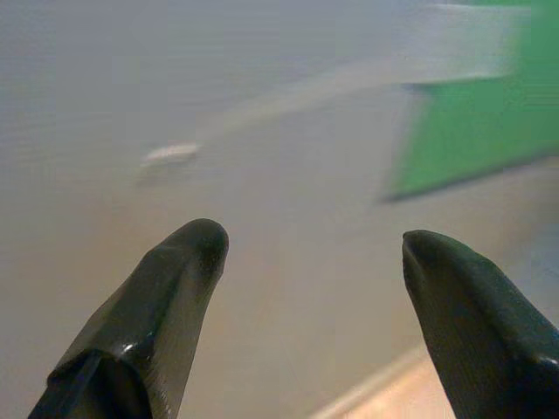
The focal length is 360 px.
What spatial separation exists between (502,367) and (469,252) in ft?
0.09

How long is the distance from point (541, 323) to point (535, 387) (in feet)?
0.04

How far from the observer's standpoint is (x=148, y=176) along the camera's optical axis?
19.2cm

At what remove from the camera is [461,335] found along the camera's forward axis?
7.0 cm

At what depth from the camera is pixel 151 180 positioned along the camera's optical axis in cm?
19.4

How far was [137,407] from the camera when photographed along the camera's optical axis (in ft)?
0.20

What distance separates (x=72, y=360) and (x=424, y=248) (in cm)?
8.0

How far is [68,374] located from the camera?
0.183 feet

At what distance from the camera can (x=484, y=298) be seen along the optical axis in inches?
2.53

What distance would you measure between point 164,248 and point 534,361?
0.233 feet

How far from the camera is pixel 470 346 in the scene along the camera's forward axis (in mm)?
67

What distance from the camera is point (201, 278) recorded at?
8.2 centimetres

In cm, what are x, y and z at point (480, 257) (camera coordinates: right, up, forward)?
(4.5, -1.1, 8.0)

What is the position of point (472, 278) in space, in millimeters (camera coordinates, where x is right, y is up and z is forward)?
(37, -13, 69)

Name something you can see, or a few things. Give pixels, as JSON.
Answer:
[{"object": "bright green panel", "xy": [472, 132]}]
